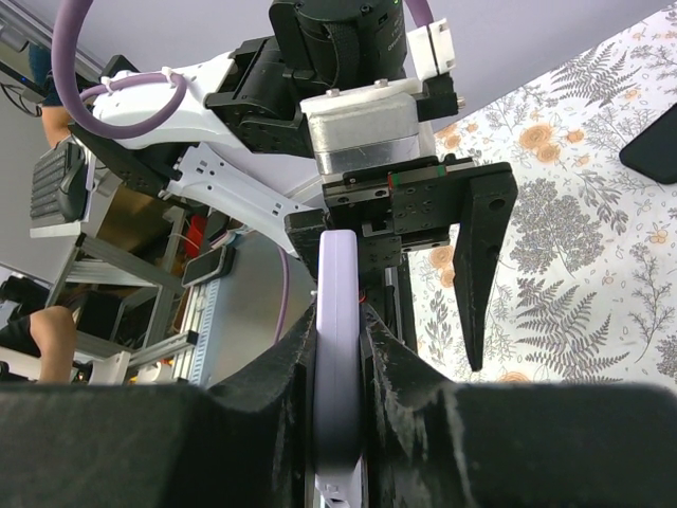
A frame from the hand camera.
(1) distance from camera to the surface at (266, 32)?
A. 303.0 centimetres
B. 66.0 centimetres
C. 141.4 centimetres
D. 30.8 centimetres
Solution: B. 66.0 centimetres
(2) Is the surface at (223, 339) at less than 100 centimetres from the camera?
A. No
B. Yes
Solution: B. Yes
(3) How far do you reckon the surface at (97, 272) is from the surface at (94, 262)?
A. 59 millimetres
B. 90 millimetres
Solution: A. 59 millimetres
